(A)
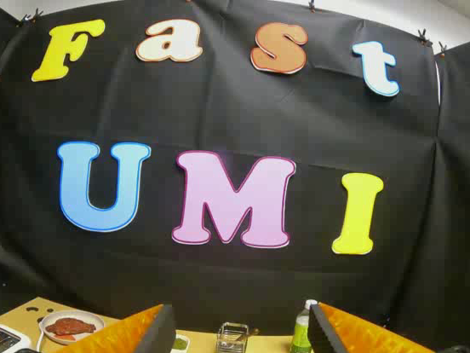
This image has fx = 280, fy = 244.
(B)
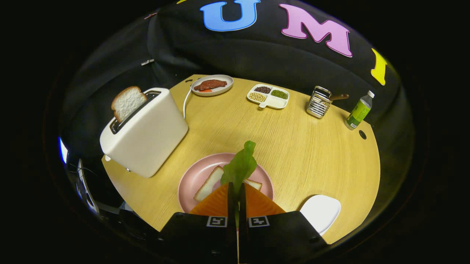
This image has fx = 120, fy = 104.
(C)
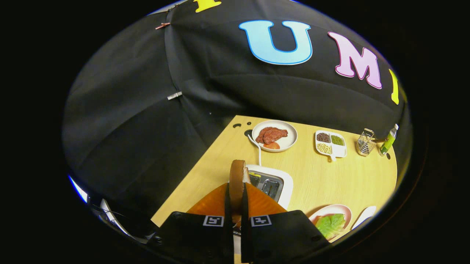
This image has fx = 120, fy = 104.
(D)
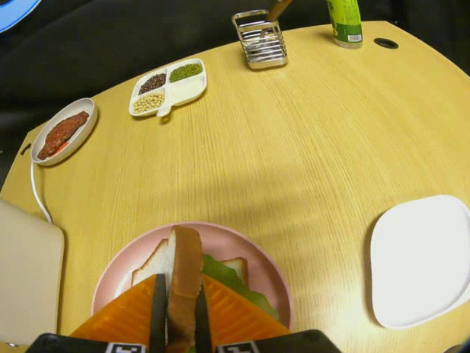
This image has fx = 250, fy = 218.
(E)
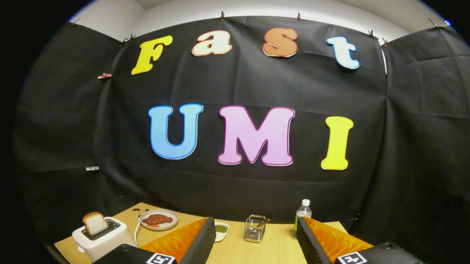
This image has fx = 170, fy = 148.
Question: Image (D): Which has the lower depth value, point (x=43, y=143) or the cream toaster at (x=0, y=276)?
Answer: cream toaster at (x=0, y=276)

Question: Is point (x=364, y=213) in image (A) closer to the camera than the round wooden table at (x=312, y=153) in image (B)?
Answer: No

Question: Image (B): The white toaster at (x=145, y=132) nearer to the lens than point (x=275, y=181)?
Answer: Yes

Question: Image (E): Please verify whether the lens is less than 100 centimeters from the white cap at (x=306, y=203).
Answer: Yes

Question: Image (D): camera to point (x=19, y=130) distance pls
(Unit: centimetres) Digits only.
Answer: 57.0

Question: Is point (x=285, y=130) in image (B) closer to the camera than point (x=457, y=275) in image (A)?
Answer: Yes

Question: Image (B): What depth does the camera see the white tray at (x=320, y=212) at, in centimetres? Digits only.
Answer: 15.7

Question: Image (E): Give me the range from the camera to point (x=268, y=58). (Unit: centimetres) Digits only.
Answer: 77.6

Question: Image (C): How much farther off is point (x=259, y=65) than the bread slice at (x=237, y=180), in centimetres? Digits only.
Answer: 33.9

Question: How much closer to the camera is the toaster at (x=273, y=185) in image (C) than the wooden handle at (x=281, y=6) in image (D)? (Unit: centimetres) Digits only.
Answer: 9.1

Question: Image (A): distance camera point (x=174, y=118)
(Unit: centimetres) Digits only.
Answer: 81.2

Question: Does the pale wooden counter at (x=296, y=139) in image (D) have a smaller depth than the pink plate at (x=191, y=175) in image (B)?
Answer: No

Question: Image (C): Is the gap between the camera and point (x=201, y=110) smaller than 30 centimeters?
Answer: No

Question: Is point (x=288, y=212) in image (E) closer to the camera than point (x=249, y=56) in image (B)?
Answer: No

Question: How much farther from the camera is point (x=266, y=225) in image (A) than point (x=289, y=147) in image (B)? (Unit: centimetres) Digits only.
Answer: 48.0

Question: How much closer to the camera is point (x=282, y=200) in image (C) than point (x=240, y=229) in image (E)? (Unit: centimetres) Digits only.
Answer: 44.2

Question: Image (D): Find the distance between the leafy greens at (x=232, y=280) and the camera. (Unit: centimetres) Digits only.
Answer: 18.8

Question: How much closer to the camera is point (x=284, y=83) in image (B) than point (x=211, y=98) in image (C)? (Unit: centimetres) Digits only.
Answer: 19.3

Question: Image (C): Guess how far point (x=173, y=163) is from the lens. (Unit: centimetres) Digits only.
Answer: 70.5

